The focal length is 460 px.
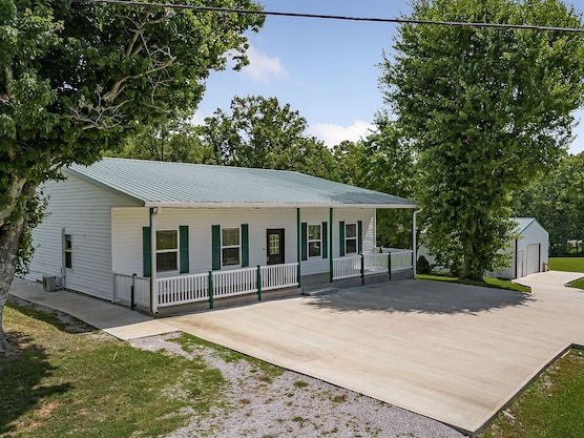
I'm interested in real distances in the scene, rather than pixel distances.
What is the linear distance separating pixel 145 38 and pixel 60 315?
299 inches

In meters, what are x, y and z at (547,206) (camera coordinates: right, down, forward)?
(28.05, -1.38, 49.62)

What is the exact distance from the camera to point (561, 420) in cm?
631

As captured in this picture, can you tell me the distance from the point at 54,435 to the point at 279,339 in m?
4.96

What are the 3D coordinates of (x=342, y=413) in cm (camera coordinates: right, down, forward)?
(69, 264, 621)

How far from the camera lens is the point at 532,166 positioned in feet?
59.1

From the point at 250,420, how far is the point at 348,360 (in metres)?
2.86

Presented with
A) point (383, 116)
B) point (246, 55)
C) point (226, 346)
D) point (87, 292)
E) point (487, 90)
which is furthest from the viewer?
point (383, 116)

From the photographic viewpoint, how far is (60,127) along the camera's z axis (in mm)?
7296

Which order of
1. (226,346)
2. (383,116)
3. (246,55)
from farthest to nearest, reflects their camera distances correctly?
(383,116) > (246,55) > (226,346)

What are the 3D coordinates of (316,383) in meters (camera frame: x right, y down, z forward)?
(0.39, 2.62, 7.27)

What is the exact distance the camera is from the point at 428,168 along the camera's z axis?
18.8 meters

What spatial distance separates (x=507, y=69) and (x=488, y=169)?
3.98m

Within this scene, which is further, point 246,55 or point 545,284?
point 545,284

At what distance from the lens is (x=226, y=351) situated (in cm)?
896

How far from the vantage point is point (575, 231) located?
157ft

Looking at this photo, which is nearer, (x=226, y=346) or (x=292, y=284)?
(x=226, y=346)

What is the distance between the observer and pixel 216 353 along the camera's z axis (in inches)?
348

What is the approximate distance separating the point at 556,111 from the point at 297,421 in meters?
16.0

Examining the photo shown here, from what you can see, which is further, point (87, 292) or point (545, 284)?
point (545, 284)

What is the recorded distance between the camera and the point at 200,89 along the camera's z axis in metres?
9.33

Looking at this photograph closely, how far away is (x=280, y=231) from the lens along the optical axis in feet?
56.5

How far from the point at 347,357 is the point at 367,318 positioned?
3295 millimetres
